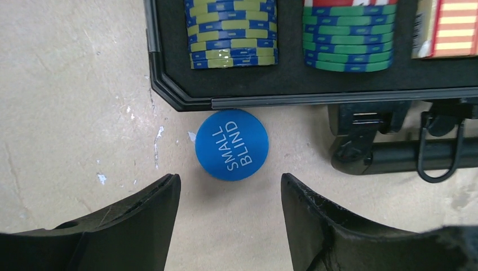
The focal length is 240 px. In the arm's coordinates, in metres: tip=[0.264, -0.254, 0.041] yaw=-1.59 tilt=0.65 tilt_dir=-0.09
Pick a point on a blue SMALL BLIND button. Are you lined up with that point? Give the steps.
Blue SMALL BLIND button: pixel (231, 138)
Where the gripper would land if lowered vertically: (229, 168)
Error right in the image: about 0.001 m
Error up in the image: about 0.021 m
Image right, in the arm's axes = (cos(yaw), sin(yaw)) = (cos(-1.59), sin(-1.59)) = (-0.019, -1.000)
Image up, in the arm's axes = (-sin(yaw), cos(yaw)) = (1.000, -0.019)
Move = error right * image right + error up * image up = 0.001 * (-0.019, -1.000) + 0.021 * (1.000, -0.019) = (0.021, -0.001) m
Goal = tip + move = (0.264, -0.254) + (0.021, -0.001) = (0.285, -0.255) m
Length of the move = sqrt(0.021^2 + (-0.001)^2) = 0.021 m
Lined up (within 0.02 m)? 0.021 >= 0.02, so no
